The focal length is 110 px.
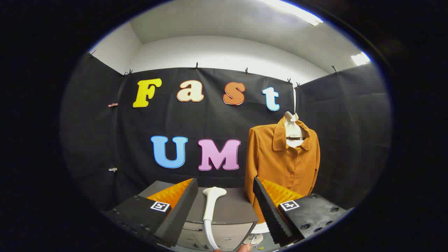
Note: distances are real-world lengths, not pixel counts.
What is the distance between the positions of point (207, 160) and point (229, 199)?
20.00 inches

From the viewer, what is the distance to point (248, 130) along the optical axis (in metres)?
1.01

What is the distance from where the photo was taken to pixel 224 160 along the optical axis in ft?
3.12

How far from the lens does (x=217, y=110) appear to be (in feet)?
3.14

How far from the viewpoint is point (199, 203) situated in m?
0.41

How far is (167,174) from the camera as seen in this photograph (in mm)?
836

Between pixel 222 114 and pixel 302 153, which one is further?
pixel 222 114

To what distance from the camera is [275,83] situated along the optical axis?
1.12 meters

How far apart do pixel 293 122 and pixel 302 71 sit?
156.2cm

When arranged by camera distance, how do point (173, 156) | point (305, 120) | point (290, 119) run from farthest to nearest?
point (305, 120)
point (173, 156)
point (290, 119)

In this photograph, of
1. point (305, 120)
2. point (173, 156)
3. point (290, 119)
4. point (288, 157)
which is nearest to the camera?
point (288, 157)

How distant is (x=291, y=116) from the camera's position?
47.5 centimetres

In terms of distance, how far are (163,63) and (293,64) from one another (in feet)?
5.80

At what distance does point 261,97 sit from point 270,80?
1.066 ft

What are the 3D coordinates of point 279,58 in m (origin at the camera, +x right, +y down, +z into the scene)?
(0.750, -1.176, 1.185)

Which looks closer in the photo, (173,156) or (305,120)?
(173,156)

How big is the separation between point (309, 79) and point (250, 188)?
1.92m

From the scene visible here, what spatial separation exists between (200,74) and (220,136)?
2.253 feet

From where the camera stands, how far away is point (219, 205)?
1.327 feet

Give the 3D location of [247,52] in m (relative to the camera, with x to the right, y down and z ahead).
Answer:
(0.261, -1.113, 1.089)

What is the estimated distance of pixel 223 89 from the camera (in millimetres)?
976

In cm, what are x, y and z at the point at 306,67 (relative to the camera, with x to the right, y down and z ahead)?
(137.5, -126.0, 130.1)

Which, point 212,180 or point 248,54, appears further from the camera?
point 248,54
